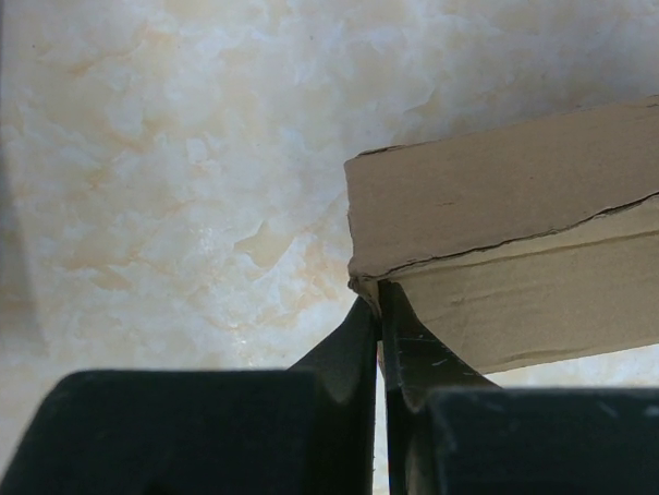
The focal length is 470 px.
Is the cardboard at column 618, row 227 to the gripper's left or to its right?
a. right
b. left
a. right
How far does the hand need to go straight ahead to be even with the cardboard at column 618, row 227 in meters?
0.016 meters.
